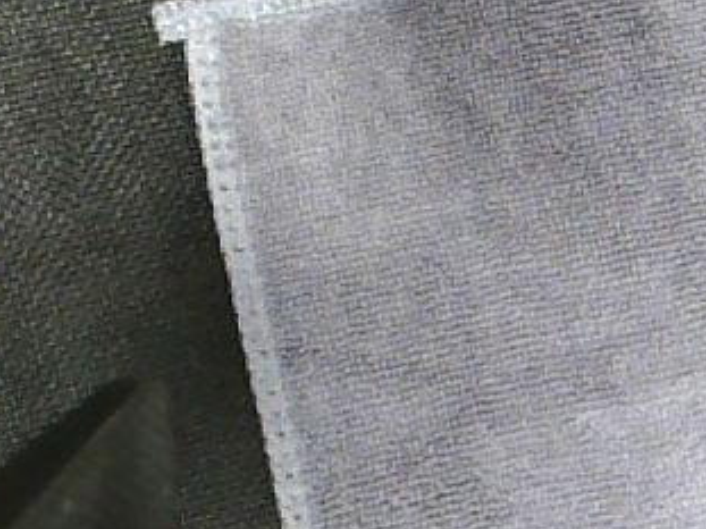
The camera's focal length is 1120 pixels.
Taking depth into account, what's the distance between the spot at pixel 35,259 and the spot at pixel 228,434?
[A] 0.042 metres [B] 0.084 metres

A

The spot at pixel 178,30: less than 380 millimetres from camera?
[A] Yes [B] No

A

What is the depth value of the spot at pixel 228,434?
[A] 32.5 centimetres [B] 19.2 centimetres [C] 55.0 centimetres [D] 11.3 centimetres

B

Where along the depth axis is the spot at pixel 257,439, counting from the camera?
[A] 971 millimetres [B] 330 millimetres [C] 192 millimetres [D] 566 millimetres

C

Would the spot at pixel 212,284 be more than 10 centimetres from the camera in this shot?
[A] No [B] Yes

B

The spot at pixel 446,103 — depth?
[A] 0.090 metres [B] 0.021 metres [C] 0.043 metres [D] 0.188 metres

D

